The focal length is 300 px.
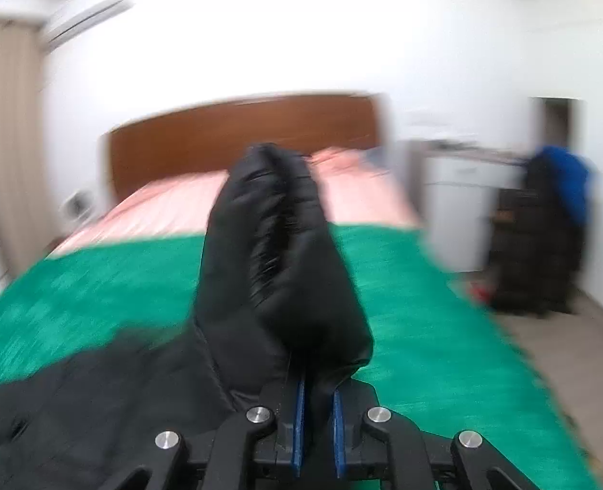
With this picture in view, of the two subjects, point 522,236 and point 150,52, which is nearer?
point 522,236

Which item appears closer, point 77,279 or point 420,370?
point 420,370

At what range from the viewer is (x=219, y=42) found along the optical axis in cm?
154.3

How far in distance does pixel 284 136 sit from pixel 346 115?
1.313ft

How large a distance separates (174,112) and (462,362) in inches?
77.66

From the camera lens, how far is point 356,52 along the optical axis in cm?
157.6

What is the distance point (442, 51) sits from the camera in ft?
5.07

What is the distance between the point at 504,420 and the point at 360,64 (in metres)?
1.93

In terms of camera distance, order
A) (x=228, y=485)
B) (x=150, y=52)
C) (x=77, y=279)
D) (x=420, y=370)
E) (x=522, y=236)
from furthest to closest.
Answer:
(x=150, y=52)
(x=522, y=236)
(x=77, y=279)
(x=420, y=370)
(x=228, y=485)

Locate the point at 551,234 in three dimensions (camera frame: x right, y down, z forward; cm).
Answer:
(128.3, -10.1, 111.5)

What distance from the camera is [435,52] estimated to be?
1553mm

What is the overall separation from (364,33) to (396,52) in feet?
0.78

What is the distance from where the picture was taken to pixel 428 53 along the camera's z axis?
5.120 feet

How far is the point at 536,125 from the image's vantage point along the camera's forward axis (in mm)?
1649

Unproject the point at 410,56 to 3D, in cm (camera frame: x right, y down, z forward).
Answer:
(69.2, -128.0, 157.6)

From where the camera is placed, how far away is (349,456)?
0.06 meters

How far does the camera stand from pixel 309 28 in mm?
1518

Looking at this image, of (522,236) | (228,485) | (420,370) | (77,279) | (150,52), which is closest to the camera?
(228,485)

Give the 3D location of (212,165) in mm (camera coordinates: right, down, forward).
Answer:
(-555, -502, 1736)

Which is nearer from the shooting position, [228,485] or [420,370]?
[228,485]

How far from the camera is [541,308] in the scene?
4.033ft

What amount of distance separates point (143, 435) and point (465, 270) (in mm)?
1888

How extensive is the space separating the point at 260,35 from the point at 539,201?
73.31 inches
